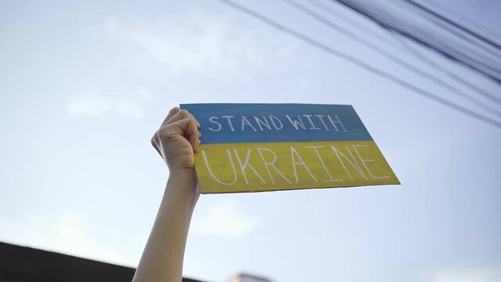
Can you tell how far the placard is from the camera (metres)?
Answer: 0.784
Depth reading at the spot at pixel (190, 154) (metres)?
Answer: 0.689
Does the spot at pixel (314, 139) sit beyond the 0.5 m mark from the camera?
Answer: Yep.
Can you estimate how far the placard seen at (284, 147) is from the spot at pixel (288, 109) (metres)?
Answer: 0.125
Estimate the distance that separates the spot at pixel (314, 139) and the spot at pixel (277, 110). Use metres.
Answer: 0.096
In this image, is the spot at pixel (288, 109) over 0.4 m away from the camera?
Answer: Yep.
